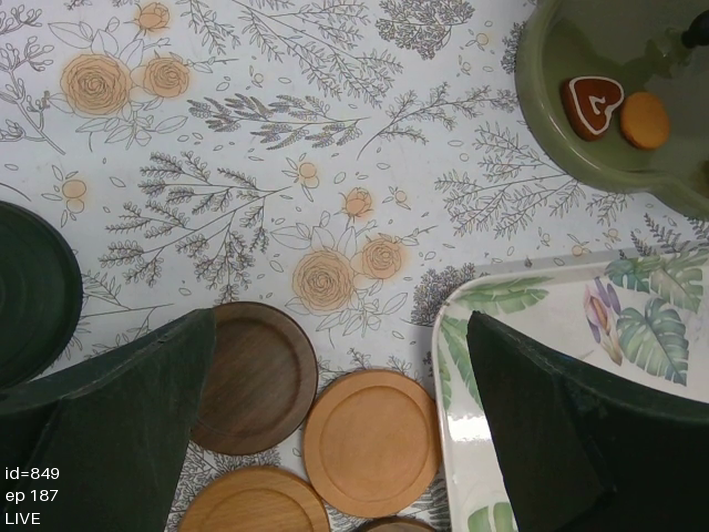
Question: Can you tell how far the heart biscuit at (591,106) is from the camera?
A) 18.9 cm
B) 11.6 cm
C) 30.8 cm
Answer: C) 30.8 cm

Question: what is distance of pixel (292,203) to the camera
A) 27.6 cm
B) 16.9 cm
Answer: A) 27.6 cm

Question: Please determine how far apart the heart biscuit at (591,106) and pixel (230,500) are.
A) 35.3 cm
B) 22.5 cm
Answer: A) 35.3 cm

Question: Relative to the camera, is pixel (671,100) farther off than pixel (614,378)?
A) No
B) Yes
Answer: B) Yes

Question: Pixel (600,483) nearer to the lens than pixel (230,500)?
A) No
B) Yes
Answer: B) Yes

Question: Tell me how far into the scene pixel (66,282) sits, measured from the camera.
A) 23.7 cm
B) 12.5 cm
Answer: A) 23.7 cm

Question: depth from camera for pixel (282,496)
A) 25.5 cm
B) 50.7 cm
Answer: A) 25.5 cm

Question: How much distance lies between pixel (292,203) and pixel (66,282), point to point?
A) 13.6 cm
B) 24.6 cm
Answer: A) 13.6 cm

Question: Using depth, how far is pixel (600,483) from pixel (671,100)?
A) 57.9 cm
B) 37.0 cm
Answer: B) 37.0 cm

